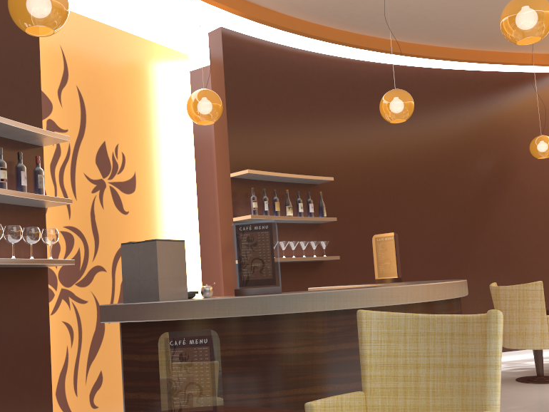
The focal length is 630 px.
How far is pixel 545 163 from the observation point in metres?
8.72

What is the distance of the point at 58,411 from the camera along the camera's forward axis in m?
5.19

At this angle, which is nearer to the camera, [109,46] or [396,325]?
[396,325]

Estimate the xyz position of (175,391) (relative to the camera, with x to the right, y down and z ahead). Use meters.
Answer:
(-0.33, 0.62, 2.09)

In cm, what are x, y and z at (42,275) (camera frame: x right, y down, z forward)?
(-162, 48, 434)

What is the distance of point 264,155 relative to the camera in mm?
6716

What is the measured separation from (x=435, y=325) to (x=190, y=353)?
1081mm

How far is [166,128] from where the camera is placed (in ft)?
22.1

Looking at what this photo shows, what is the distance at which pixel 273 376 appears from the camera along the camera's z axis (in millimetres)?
3192

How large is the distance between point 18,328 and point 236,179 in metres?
2.84

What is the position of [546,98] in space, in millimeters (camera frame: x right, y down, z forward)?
(3708, -1460, 8864)

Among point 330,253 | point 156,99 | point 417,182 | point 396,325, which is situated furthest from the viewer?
point 417,182

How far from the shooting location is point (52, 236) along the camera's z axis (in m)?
4.23

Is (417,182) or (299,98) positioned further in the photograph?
(417,182)

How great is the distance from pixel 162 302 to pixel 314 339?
81 centimetres

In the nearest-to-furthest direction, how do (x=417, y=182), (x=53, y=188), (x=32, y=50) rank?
(x=32, y=50) < (x=53, y=188) < (x=417, y=182)

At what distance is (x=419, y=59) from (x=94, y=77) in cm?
424

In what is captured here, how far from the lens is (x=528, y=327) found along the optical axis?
6.30m

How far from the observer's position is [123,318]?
335 cm

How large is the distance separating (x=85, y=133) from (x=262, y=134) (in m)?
1.85

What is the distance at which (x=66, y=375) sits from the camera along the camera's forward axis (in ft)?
17.4

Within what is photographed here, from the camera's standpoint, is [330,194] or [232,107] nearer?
[232,107]

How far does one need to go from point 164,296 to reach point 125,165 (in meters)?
3.03
